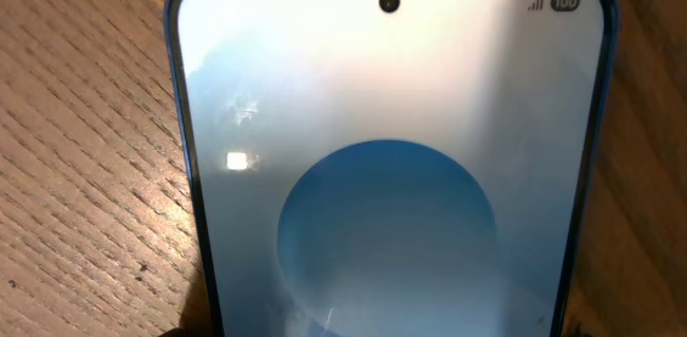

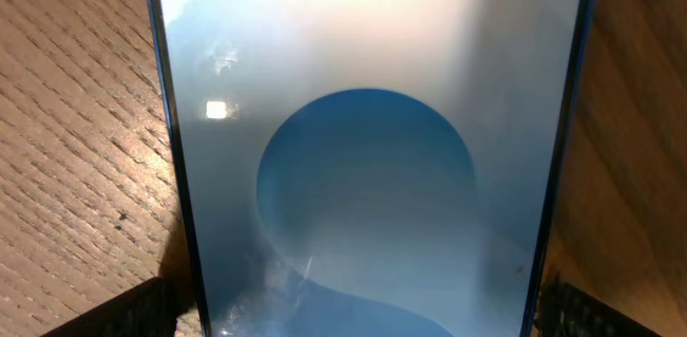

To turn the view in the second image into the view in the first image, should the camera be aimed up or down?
up

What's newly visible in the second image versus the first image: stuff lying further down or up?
down

